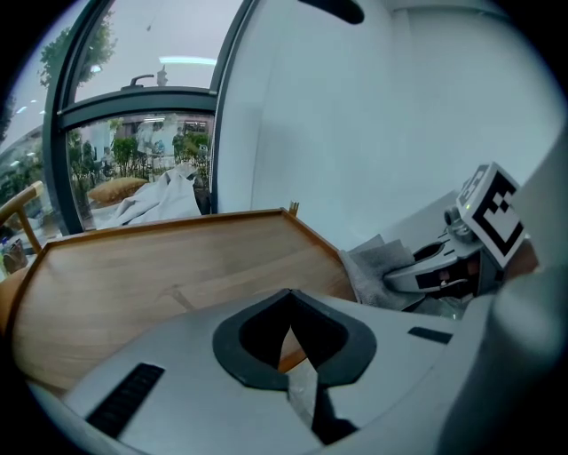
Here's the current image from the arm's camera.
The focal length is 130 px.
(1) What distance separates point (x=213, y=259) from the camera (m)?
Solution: 0.185m.
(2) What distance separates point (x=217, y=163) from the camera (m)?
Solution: 0.538m.
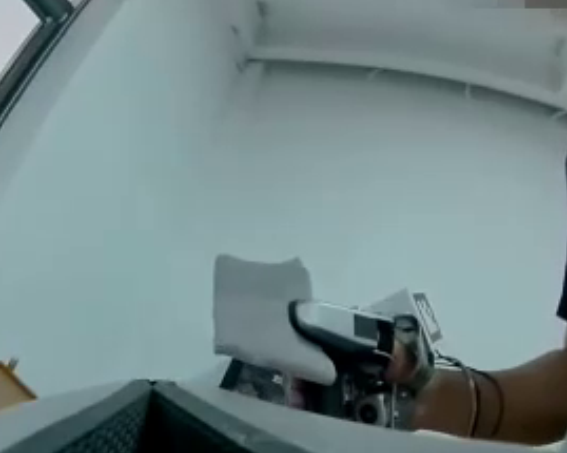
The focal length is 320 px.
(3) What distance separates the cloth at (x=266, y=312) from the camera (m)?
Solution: 0.243m.
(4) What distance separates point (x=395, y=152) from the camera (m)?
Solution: 1.915m.
